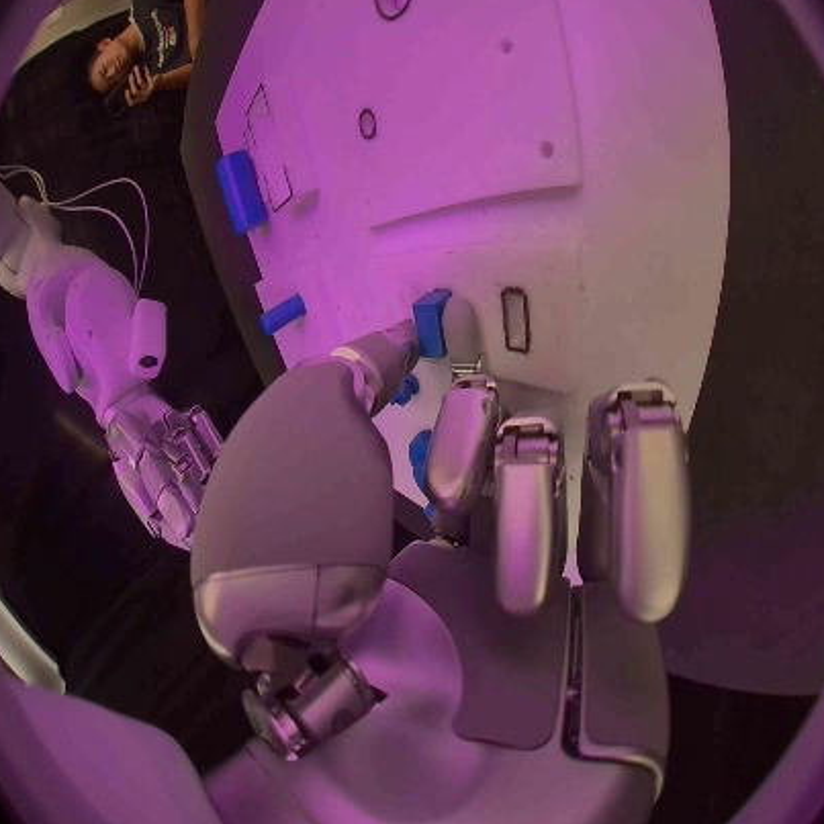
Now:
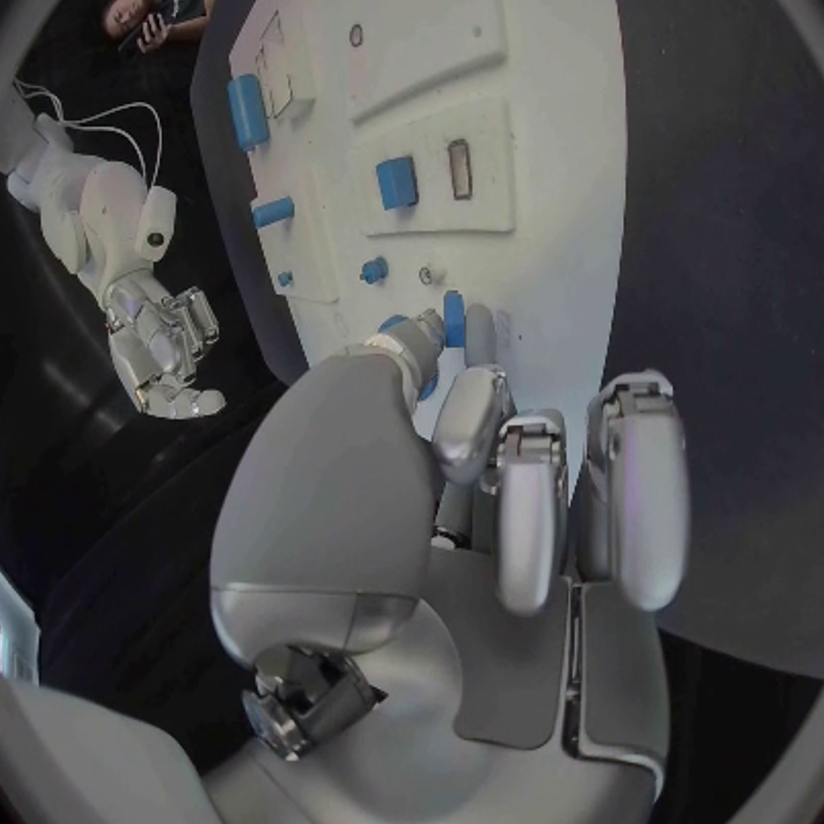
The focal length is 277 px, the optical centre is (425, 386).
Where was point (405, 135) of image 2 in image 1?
[443, 265]
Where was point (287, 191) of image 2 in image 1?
[295, 287]
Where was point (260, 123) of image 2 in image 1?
[257, 208]
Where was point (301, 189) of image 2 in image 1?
[311, 286]
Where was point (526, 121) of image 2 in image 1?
[602, 270]
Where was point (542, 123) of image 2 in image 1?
[622, 276]
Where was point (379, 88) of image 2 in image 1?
[404, 198]
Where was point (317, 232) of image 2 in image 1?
[334, 335]
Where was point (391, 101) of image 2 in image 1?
[422, 215]
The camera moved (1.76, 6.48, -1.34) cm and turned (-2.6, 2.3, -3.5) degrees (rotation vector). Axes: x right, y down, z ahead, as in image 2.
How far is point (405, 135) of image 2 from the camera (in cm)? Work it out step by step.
Match in image 1: (443, 265)
Lens distortion: too large to triangulate
Depth ≈ 13.5 cm
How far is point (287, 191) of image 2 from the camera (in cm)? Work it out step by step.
Match in image 1: (295, 287)
Lens distortion: too large to triangulate
Depth ≈ 23.0 cm
